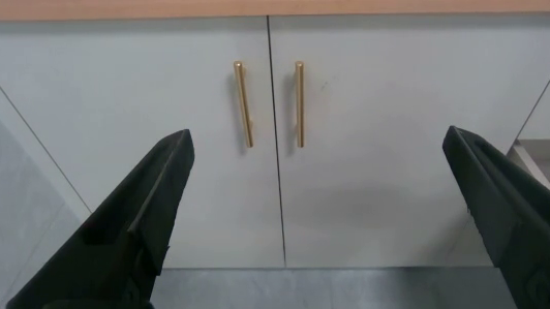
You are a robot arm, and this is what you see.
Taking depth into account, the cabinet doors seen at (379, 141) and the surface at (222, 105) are 26.8 cm apart.
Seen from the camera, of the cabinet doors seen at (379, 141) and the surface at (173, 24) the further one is the cabinet doors seen at (379, 141).
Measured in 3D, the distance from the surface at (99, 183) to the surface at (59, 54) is 27.3 cm.
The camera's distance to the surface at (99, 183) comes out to 66.4 cm.
